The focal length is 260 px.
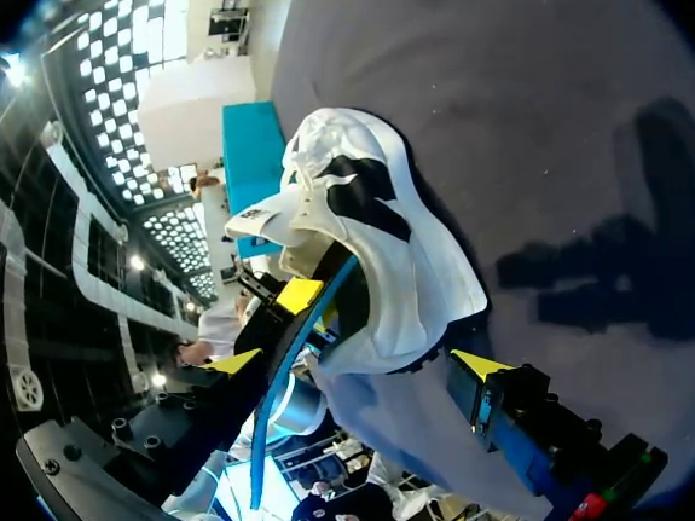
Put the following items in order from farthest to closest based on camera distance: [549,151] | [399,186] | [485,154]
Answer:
[399,186]
[485,154]
[549,151]

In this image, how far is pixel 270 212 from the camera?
17.6cm

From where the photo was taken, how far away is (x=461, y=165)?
0.163 metres

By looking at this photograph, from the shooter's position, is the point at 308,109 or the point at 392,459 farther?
the point at 392,459

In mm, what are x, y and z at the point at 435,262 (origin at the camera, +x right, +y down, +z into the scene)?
(63, 2, 175)

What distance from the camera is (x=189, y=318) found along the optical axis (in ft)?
21.592

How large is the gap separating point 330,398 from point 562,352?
79.9cm

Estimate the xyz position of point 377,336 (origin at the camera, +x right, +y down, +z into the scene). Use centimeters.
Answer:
(1.8, 4.6, 14.8)

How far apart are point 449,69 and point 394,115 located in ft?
0.250

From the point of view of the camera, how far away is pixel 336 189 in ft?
0.621

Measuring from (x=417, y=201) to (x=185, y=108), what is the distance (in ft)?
19.876

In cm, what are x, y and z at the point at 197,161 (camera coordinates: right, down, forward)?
(-369.8, -242.3, 512.0)

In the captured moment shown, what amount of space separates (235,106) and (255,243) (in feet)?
1.295

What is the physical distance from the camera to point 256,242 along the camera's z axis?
0.697m

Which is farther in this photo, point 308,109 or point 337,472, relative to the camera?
point 337,472

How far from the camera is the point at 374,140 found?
0.665 feet

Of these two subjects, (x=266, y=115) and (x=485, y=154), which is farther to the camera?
(x=266, y=115)

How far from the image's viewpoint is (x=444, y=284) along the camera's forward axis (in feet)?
0.558

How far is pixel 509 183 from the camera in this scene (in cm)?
13.2

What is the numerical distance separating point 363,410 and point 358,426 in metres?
0.130

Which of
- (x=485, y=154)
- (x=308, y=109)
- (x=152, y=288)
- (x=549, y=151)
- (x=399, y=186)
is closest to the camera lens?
(x=549, y=151)

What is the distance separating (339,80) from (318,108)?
0.078 m

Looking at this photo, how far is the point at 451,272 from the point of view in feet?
0.565
